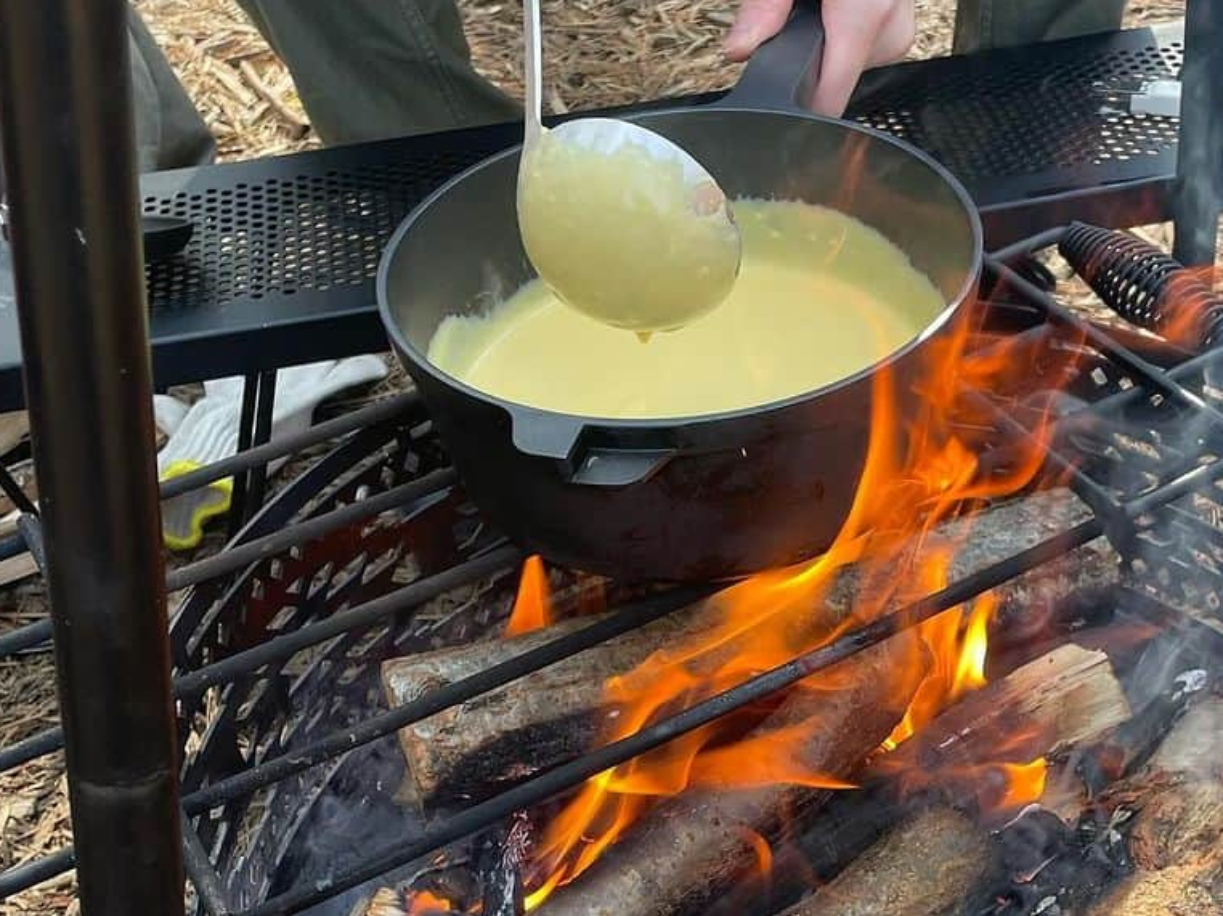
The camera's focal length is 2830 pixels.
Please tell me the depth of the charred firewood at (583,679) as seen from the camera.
117.3 cm

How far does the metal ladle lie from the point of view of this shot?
103.4 cm

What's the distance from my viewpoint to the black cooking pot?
97.5 cm

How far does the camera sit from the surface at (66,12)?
71.8 cm

